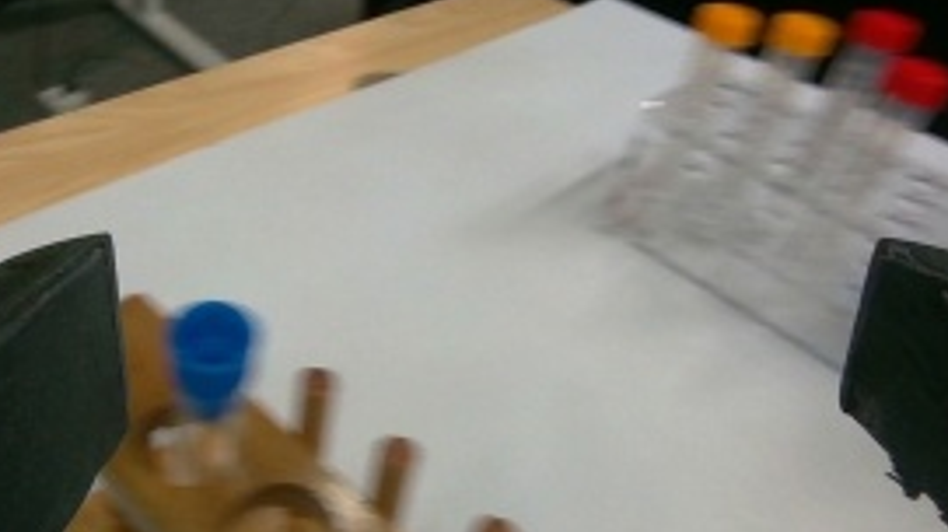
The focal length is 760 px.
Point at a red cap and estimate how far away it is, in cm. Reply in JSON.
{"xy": [883, 29], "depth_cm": 31.2}
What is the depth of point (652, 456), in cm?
28.2
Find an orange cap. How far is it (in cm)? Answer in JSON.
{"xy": [729, 22], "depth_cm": 30.9}
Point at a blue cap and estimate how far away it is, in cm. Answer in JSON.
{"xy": [208, 330], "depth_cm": 13.9}
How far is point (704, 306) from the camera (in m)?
0.353
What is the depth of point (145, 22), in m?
1.748
